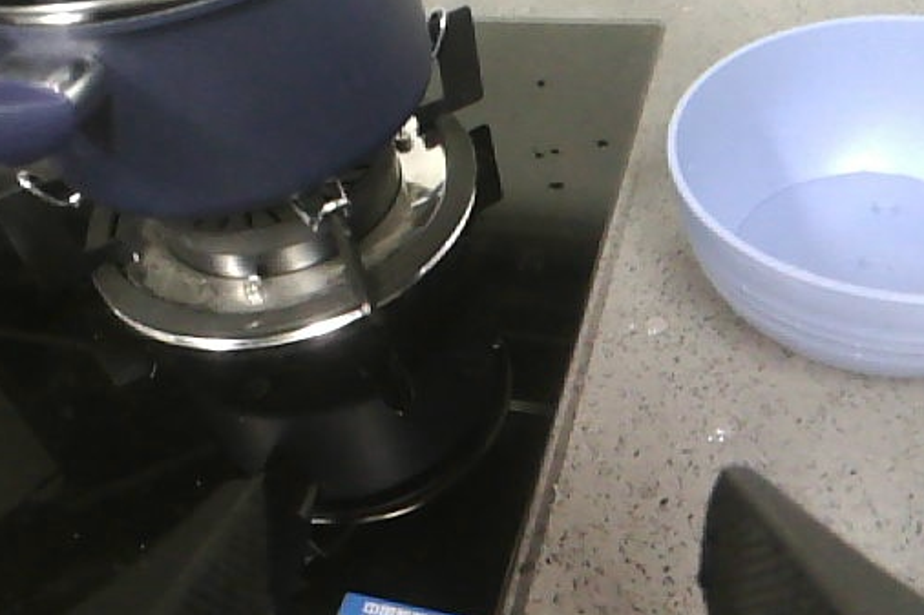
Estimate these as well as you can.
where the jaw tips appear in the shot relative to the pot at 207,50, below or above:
Below.
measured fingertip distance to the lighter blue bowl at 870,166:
31cm.
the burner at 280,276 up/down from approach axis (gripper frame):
Down: 5cm.
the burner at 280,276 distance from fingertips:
27cm.
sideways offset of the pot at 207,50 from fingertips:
Left: 9cm.
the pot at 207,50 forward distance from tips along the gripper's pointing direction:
19cm.
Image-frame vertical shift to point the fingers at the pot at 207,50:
Up.
